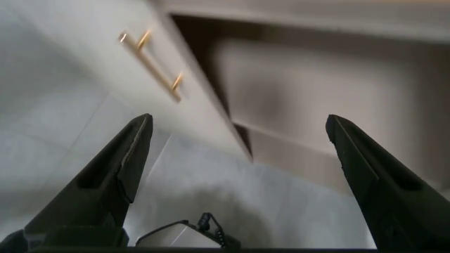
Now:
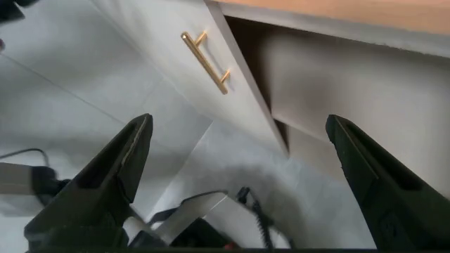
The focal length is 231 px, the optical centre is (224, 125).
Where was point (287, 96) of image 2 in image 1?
[244, 100]
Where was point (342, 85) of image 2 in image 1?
[295, 83]
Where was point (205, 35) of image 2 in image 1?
[149, 35]
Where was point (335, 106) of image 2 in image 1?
[292, 105]
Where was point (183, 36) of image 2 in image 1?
[122, 38]
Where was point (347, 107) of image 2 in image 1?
[303, 104]
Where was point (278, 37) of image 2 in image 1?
[227, 41]
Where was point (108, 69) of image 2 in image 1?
[37, 88]
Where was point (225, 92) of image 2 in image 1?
[178, 100]
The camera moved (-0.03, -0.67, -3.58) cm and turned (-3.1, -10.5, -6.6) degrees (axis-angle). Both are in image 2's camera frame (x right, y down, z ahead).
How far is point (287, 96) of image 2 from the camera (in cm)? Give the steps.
Same point in image 1: (244, 100)
Lens distortion: small
With the camera's turn undone = (244, 100) rotated by (3.1, 10.5, 6.6) degrees = (292, 91)
Disparity in x = 292 - 287 = 5 px, too small to triangulate
Depth ≈ 53.8 cm
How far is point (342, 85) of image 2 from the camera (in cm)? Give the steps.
Same point in image 1: (295, 83)
Lens distortion: small
With the camera's turn undone = (295, 83) rotated by (3.1, 10.5, 6.6) degrees = (351, 78)
Disparity in x = 351 - 342 = 9 px, too small to triangulate
Depth ≈ 49.5 cm
